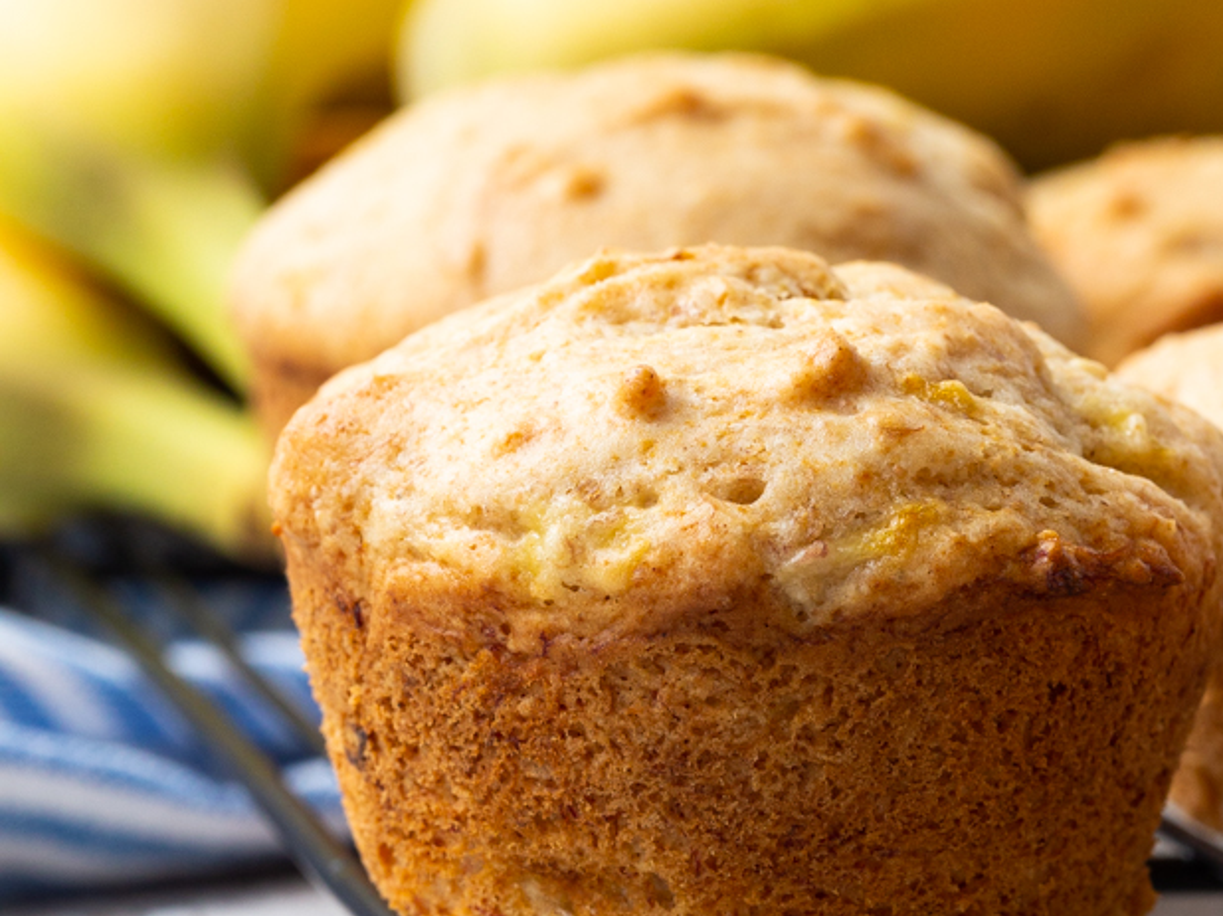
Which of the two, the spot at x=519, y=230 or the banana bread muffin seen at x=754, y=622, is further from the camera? It's the spot at x=519, y=230.
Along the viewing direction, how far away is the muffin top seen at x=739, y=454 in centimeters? It's 24.2 centimetres away.
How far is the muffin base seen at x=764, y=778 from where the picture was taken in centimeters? Around 24.5 centimetres.
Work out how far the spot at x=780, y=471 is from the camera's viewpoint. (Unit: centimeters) Around 24.0 centimetres.
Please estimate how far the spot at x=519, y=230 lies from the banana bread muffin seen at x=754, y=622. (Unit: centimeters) Close to 7.7 centimetres.
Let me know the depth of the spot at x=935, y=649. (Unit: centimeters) I'd say 24.3 centimetres.
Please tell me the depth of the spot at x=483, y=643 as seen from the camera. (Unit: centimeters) About 24.7 centimetres.
